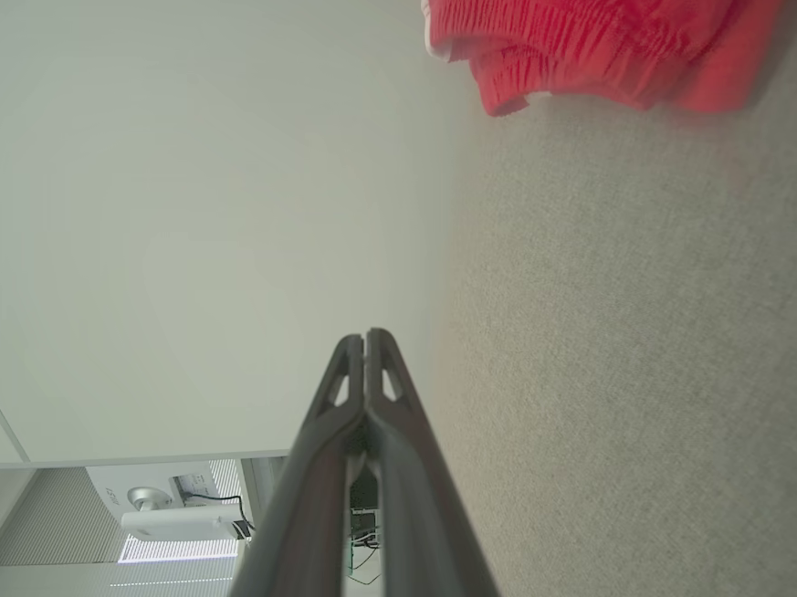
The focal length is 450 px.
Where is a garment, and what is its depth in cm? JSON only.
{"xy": [628, 20], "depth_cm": 12.8}
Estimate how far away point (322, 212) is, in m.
0.741
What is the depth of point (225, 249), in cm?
77.0
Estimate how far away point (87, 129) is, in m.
0.696
